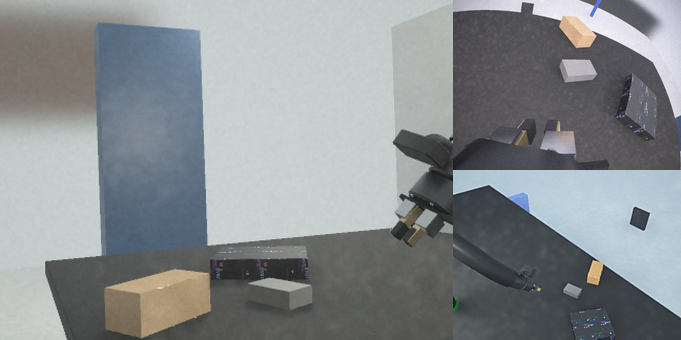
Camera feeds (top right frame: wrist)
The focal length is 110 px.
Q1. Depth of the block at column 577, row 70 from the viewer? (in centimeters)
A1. The depth is 23.2cm.

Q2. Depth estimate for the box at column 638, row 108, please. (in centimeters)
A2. 22.0cm.

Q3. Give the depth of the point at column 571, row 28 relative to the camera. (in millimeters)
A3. 304mm.

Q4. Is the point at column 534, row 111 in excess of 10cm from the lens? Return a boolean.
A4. true

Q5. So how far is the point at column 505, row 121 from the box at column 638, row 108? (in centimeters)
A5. Around 28.0cm.

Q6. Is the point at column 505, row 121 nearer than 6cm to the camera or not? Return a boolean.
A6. false

